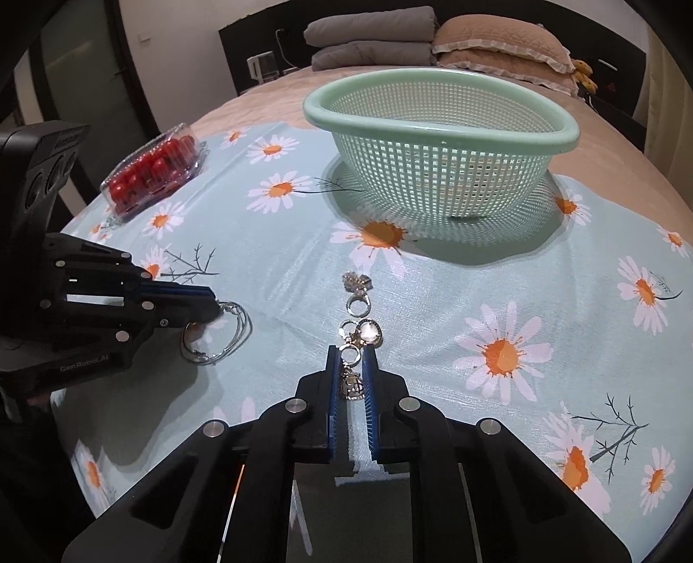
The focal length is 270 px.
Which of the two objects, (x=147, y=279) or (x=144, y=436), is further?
(x=147, y=279)

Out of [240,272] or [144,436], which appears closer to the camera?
[144,436]

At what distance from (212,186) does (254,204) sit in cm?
8.1

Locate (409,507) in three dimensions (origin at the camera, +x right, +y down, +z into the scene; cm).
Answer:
(2.5, 8.5, 7.5)

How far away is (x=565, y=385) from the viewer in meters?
0.090

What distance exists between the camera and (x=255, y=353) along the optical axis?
0.424 feet

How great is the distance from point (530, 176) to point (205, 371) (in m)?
0.214

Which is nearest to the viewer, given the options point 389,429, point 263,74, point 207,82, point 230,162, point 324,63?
point 389,429

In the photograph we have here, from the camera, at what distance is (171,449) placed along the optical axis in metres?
0.095

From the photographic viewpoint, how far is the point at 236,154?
27.4cm

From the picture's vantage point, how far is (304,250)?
0.548ft

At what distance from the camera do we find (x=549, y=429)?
0.264 feet

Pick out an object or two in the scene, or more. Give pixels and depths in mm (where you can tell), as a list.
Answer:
- basket [442, 143]: 98 mm
- charm chain [360, 323]

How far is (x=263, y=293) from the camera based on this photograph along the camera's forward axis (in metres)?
0.152

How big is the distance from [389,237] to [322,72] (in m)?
1.137

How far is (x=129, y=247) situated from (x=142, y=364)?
15.6cm

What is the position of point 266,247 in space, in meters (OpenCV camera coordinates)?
(-0.054, -0.027, 0.175)

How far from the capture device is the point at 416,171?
0.126 m
